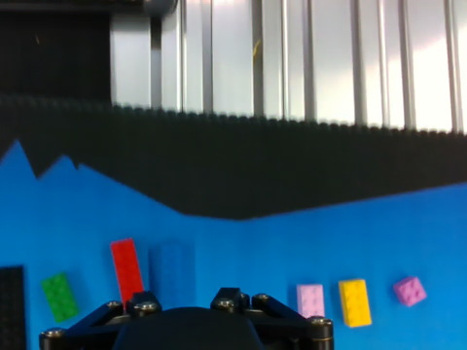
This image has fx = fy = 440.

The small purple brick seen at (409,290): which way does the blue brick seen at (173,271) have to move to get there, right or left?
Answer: Right.
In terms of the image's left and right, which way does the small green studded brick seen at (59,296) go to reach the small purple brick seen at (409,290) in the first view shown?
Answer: Right.
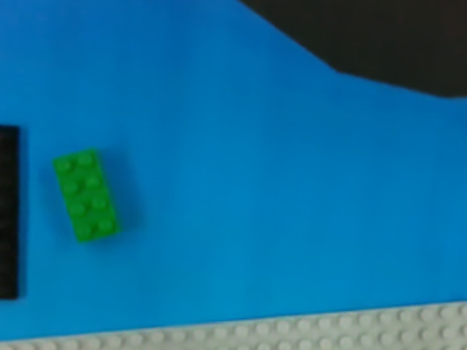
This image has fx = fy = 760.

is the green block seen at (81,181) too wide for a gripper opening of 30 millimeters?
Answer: No.
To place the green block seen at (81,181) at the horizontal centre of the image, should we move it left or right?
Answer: Right.
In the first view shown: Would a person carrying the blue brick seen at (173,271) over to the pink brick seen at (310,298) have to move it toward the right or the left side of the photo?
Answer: Right.
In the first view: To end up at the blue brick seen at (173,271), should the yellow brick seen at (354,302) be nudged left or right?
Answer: Left.
